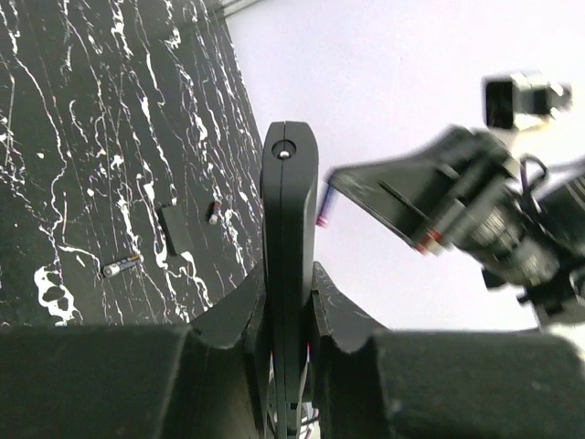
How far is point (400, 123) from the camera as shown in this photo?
77.5 centimetres

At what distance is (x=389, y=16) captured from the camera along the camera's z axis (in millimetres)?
755

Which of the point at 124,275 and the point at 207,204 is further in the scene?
the point at 207,204

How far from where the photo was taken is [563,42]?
67.9 centimetres

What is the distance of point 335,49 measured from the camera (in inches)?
31.20

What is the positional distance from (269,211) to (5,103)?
29.3 cm

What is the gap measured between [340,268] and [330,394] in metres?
0.80

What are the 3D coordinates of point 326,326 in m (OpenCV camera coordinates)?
(0.008, 0.024, 0.082)

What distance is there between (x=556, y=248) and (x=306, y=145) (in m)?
0.32

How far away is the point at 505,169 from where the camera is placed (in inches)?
10.03

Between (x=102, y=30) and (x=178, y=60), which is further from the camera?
(x=178, y=60)

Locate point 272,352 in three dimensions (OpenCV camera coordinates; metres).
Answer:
(-0.006, 0.039, 0.106)

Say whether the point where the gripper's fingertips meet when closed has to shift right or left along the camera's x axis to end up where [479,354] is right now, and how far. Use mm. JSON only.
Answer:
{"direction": "right", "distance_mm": 19}

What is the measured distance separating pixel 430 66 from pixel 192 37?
48.4cm

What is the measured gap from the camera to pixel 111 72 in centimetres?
38.3

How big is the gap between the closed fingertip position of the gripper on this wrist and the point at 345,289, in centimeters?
73.1

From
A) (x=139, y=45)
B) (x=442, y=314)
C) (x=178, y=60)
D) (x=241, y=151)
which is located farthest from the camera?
(x=442, y=314)

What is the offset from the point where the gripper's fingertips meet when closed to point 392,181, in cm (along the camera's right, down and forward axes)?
(7.7, -5.1, 12.1)

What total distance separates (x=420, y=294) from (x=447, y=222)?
591 mm

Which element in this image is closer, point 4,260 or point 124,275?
point 4,260

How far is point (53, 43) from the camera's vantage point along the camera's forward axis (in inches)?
12.57

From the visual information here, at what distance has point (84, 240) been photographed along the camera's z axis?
0.30 metres

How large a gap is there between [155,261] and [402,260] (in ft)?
1.94

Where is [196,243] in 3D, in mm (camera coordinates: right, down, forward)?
(-124, 26, 451)

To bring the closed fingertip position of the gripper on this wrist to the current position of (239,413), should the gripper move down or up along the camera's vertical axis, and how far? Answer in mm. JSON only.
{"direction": "down", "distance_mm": 17}

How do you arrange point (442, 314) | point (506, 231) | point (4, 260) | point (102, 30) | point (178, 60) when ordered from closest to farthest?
point (4, 260) < point (506, 231) < point (102, 30) < point (178, 60) < point (442, 314)

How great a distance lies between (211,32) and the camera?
0.68 m
